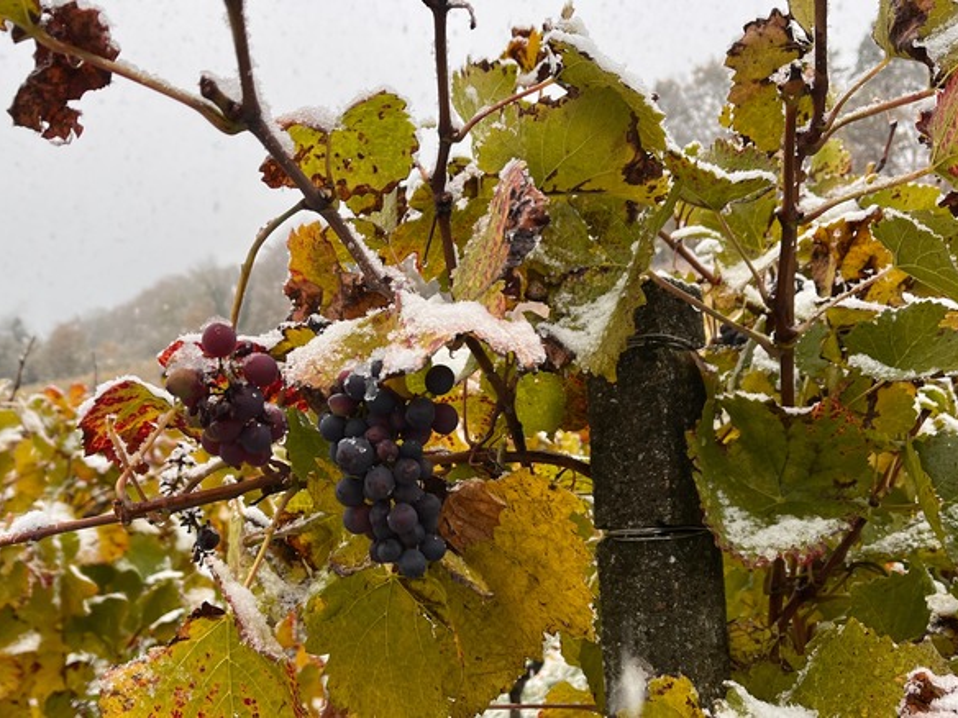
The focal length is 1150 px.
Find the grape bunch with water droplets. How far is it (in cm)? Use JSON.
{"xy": [389, 464], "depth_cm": 67.1}
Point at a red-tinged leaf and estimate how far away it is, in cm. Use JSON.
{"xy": [501, 238], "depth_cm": 63.8}
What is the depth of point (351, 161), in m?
0.816
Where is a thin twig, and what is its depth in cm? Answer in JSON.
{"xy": [141, 81], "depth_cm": 61.5}
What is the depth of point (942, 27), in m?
0.722
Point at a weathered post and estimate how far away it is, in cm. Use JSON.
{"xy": [655, 510], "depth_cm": 75.2}
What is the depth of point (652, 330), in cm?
77.4
